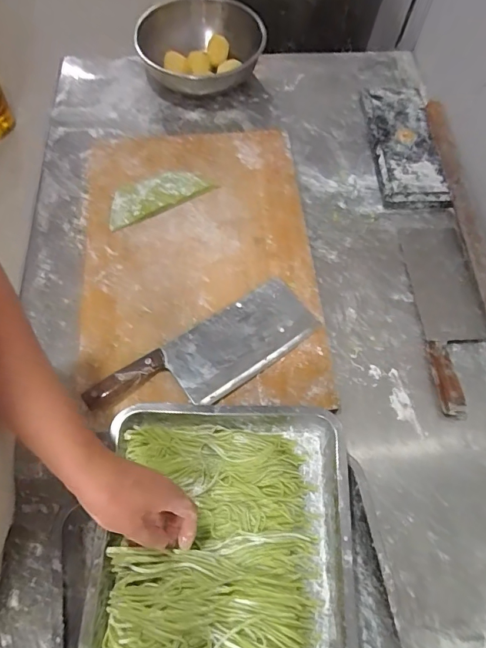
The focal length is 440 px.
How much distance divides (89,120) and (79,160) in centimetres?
13.0

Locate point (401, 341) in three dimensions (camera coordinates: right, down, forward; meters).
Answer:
(0.254, 0.032, 0.695)

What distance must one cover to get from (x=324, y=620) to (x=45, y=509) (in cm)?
37.6

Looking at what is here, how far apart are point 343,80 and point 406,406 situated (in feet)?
2.692

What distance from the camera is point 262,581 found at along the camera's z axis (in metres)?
0.469

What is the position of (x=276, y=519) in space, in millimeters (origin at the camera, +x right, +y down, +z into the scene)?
(41, 233, 500)

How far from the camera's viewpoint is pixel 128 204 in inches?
31.74

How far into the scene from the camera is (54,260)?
78.1 cm

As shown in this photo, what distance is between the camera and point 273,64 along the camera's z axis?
107.7cm

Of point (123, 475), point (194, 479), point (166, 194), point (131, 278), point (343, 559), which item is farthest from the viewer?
point (166, 194)

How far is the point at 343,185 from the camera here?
88.1 cm

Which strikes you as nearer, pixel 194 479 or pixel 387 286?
pixel 194 479

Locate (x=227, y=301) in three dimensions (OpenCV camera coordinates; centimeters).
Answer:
(-2.2, -3.1, 69.8)

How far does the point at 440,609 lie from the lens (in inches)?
20.18

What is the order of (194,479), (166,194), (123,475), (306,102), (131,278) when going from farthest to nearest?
(306,102), (166,194), (131,278), (194,479), (123,475)

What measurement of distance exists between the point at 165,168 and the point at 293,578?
0.730 meters

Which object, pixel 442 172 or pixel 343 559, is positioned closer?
pixel 343 559

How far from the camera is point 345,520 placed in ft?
1.581

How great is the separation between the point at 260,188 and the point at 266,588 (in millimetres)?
654

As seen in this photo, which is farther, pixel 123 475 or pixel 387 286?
pixel 387 286

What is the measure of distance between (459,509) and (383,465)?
113 millimetres

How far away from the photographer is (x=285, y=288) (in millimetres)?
712

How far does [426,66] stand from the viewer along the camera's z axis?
1116 mm
